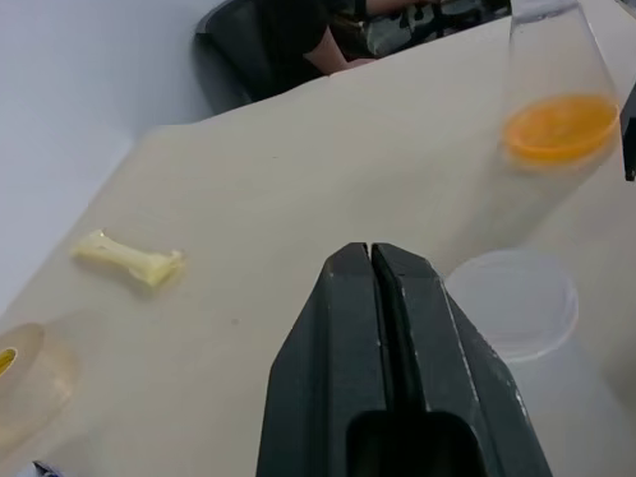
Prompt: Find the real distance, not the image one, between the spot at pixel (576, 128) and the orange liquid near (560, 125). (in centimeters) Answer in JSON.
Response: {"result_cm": 1.3}

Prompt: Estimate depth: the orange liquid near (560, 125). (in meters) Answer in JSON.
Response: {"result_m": 0.407}

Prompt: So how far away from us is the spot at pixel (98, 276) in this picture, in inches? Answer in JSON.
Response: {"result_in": 23.9}

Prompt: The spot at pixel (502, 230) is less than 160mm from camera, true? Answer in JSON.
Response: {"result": false}

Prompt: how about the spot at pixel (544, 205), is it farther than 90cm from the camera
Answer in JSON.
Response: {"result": false}

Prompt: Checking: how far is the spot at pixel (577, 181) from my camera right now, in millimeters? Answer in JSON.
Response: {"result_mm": 394}

